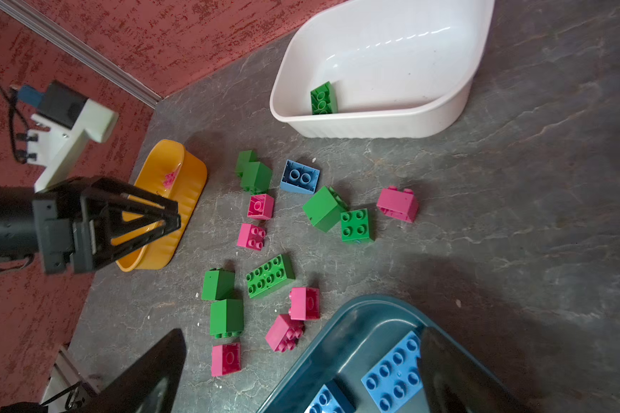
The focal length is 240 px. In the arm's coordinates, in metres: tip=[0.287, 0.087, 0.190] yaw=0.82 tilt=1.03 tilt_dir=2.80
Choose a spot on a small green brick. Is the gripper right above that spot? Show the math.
Small green brick: at (325, 208)
Going straight down, the gripper lands at: (397, 333)
Offset right in the image: about -0.052 m
Offset up in the image: about 0.123 m
Image right, in the arm's axes = (cos(yaw), sin(yaw)) = (cos(0.82), sin(0.82)) = (0.682, 0.731)
Image up, in the arm's axes = (-sin(yaw), cos(yaw)) = (-0.731, 0.682)
Move = offset right * image right + offset up * image up = -0.052 * (0.682, 0.731) + 0.123 * (-0.731, 0.682) = (-0.125, 0.046) m
Goal = tip + move = (0.287, 0.087) + (-0.125, 0.046) = (0.162, 0.133) m
Distance to move = sqrt((-0.125)^2 + 0.046^2) = 0.133 m
Lined up (within 0.02 m)? 0.133 >= 0.02, so no
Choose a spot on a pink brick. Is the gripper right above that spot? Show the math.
Pink brick: at (303, 297)
Going straight down, the gripper lands at: (397, 333)
Offset right in the image: about -0.086 m
Offset up in the image: about 0.033 m
Image right, in the arm's axes = (cos(yaw), sin(yaw)) = (cos(0.82), sin(0.82)) = (0.682, 0.731)
Image up, in the arm's axes = (-sin(yaw), cos(yaw)) = (-0.731, 0.682)
Move = offset right * image right + offset up * image up = -0.086 * (0.682, 0.731) + 0.033 * (-0.731, 0.682) = (-0.083, -0.040) m
Goal = tip + move = (0.287, 0.087) + (-0.083, -0.040) = (0.204, 0.047) m
Distance to move = sqrt((-0.083)^2 + (-0.040)^2) = 0.092 m
Lined up (within 0.02 m)? 0.092 >= 0.02, so no
